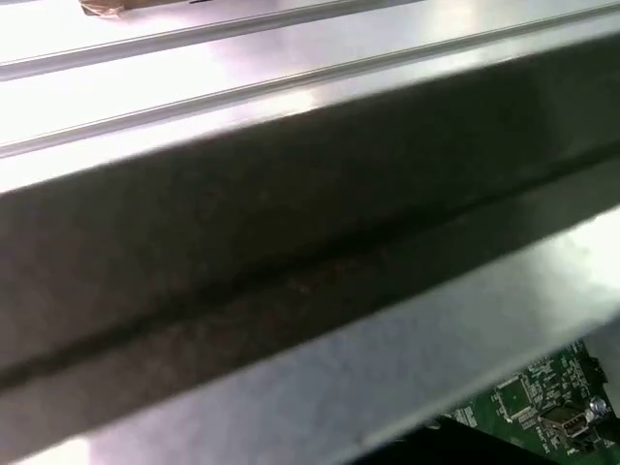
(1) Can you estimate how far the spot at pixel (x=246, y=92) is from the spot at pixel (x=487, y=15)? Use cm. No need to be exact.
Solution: About 17 cm.
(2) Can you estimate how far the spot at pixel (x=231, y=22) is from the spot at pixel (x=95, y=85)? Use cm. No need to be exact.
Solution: About 8 cm.
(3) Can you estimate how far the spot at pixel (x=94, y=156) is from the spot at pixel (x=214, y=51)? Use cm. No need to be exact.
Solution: About 8 cm.
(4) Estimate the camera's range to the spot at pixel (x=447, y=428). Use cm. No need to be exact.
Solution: 10 cm from the camera.
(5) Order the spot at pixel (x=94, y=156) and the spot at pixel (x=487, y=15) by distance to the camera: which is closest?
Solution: Going with the spot at pixel (x=94, y=156).
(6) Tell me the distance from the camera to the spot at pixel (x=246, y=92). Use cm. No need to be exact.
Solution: Approximately 20 cm.
